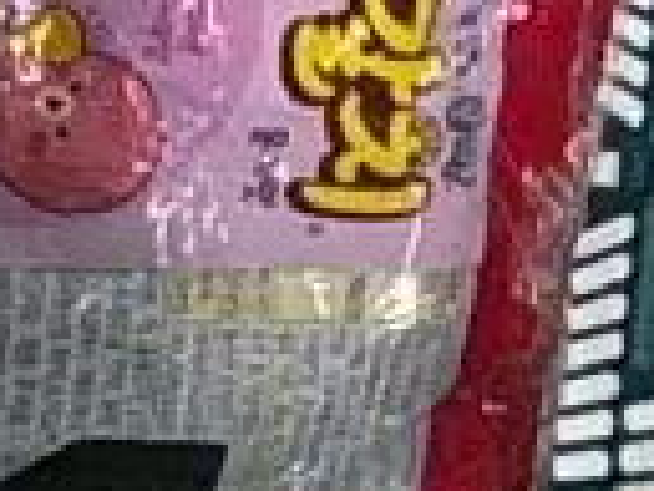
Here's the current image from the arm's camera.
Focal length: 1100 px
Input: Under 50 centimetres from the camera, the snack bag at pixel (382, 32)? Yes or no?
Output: Yes
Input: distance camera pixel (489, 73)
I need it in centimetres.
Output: About 25.3 centimetres
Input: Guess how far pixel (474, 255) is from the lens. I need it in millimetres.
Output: About 258 millimetres
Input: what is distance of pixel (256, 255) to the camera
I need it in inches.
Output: About 9.5 inches
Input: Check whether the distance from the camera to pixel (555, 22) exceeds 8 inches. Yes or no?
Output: Yes
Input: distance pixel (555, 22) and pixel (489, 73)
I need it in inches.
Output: About 0.8 inches
